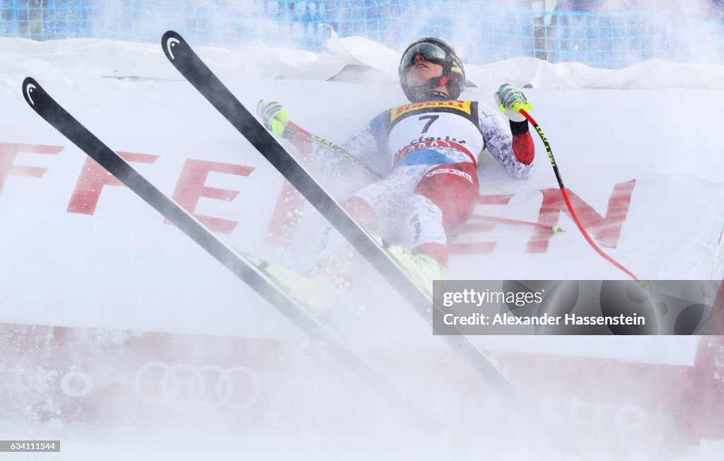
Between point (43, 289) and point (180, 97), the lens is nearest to point (43, 289).
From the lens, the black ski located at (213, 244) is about 379 cm away.
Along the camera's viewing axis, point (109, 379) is 426 cm out.
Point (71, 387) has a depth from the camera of 427 cm.
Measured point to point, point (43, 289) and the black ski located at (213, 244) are 109 cm apart.
